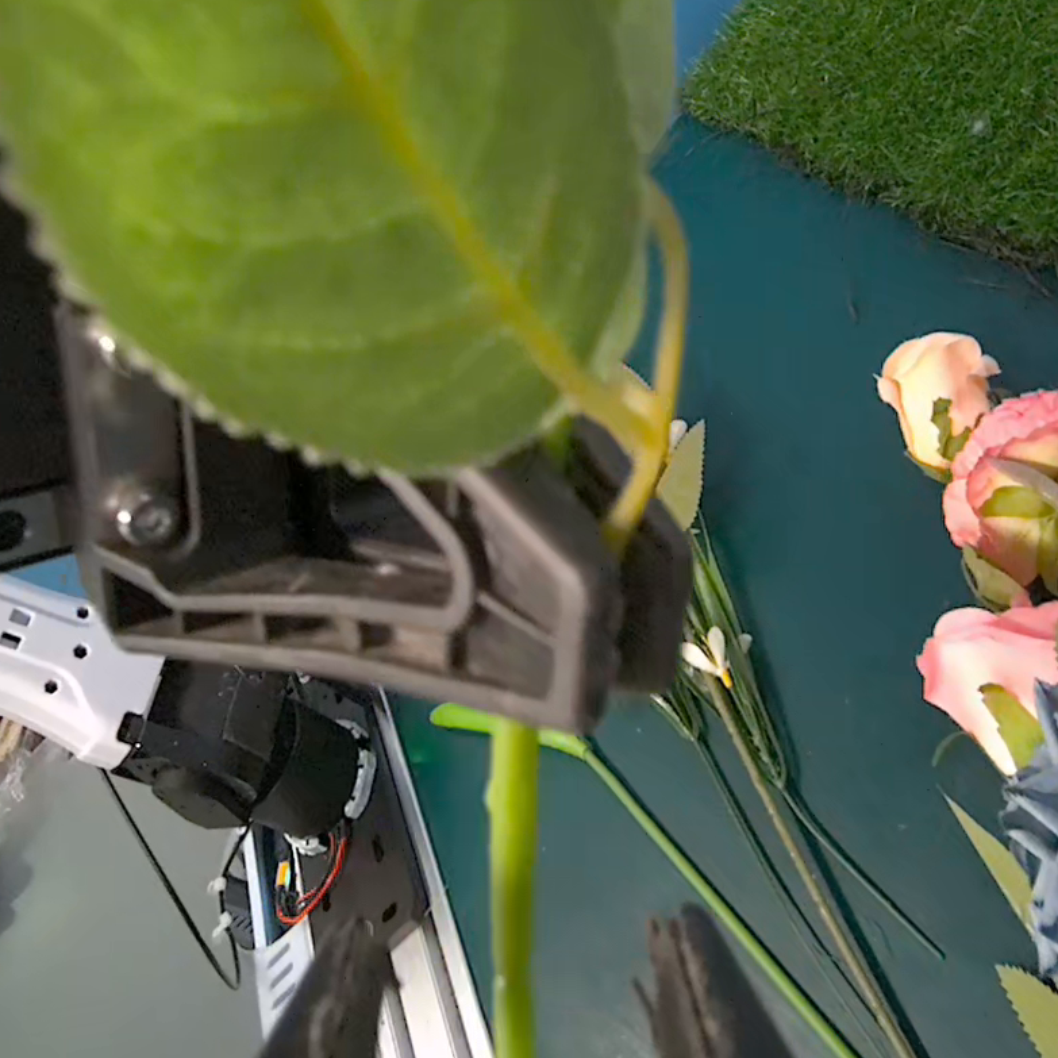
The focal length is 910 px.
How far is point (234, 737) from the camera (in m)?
0.458
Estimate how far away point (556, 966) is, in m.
0.403
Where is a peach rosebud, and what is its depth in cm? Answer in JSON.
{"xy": [935, 370], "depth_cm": 39.6}
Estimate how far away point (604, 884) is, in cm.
41.0
